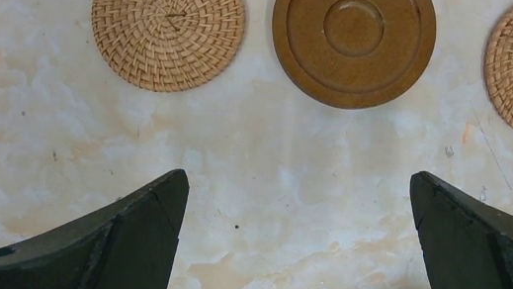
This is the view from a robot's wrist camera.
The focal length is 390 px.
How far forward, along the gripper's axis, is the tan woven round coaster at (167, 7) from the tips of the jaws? Roughly 0.143 m
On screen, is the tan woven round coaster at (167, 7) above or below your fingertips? Above
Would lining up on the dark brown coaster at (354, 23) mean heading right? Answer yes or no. Yes
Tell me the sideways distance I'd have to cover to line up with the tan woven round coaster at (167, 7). Left: 0.087 m
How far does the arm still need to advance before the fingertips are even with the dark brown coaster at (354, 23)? Roughly 0.141 m
